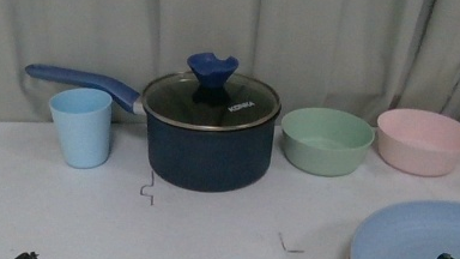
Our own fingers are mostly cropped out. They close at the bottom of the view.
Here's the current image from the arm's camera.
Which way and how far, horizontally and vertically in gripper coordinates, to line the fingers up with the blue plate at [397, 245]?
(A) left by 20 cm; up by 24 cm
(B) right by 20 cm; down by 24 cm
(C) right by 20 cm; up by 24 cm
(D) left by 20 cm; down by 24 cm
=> (B)
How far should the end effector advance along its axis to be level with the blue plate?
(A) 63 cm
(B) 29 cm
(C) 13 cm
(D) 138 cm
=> (B)
